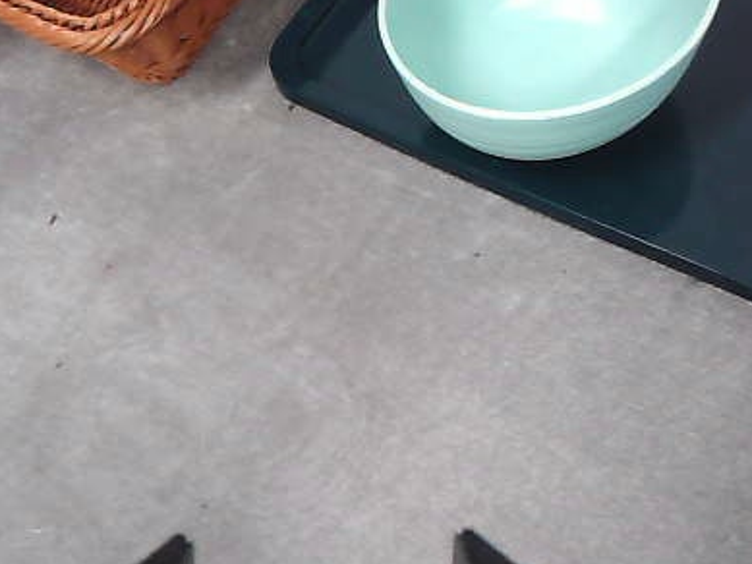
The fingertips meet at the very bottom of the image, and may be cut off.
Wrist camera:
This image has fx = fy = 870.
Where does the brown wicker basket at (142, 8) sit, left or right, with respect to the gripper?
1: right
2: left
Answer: 2
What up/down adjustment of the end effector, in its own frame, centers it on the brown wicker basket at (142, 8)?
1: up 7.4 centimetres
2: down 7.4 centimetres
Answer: 1
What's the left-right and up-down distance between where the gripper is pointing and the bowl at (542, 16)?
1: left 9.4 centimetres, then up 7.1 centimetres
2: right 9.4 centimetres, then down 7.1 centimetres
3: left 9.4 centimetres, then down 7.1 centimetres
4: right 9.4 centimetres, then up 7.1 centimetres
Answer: 4
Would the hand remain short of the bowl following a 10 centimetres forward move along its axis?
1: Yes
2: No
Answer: 1
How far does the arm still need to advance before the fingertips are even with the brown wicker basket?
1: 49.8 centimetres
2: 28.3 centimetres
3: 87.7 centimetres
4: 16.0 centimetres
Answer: 2
